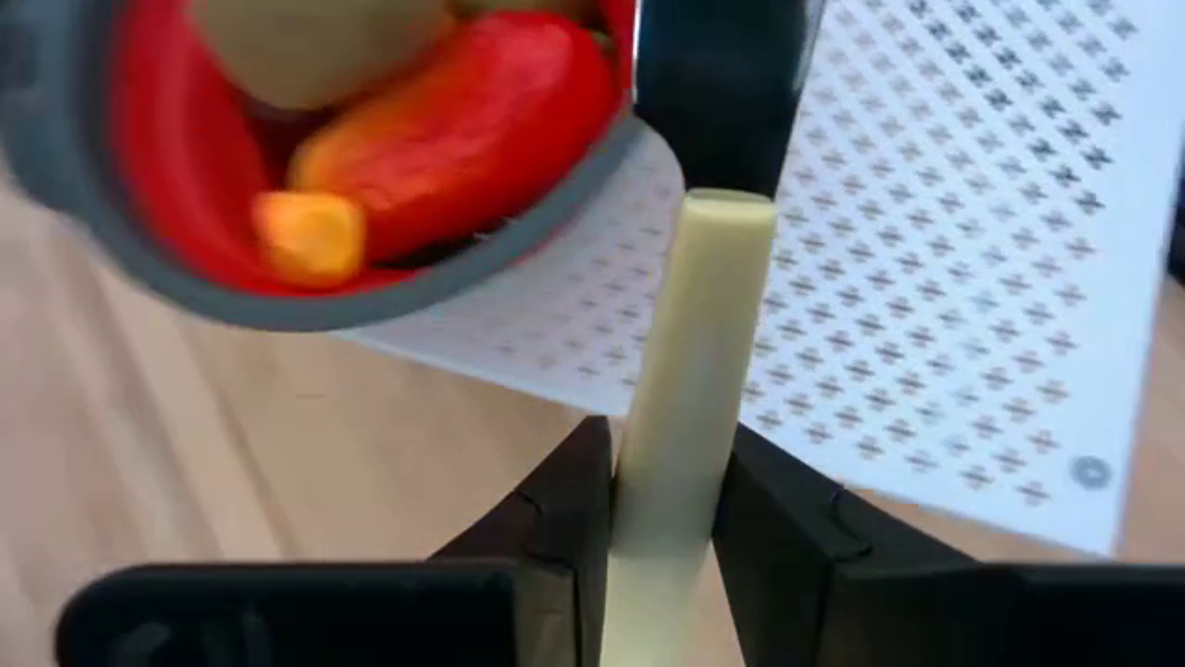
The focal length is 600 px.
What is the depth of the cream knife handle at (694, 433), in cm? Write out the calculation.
Real span ≈ 1.5 cm
Opposite edges: (628, 419), (731, 441)
Span in the image = √((731 - 628)² + (441 - 419)²) = 105 px
Distance = focal length × real span / span in the image = 600 × 1.5 / 105 = 8.6 cm
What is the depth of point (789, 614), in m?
0.066
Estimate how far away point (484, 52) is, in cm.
18.3
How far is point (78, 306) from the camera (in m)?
0.441
